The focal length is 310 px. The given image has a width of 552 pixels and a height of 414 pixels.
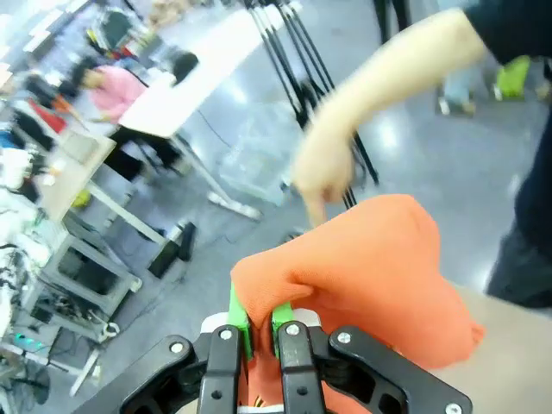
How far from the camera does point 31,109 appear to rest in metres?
2.536

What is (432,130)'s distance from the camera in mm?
1821

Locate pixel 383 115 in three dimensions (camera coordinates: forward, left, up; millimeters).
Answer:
(2067, -765, 709)

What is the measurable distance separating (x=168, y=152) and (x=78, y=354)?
190.5 cm

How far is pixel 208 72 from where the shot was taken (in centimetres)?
150.9

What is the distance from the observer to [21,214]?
1.905 m

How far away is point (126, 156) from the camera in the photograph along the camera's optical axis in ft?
8.155

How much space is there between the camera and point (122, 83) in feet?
6.281

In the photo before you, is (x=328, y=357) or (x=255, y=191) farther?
(x=255, y=191)

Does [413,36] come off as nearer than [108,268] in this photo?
Yes

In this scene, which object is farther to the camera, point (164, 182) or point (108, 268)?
point (164, 182)

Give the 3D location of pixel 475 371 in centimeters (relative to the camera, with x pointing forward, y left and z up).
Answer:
(42.9, -35.8, -27.9)

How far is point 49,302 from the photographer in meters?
2.185

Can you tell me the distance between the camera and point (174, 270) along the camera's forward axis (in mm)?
2086

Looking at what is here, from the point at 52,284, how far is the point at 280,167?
1720mm

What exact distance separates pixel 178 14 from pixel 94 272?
5101mm

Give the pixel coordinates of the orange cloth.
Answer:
(372, 267)

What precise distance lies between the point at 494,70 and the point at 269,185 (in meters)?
2.016
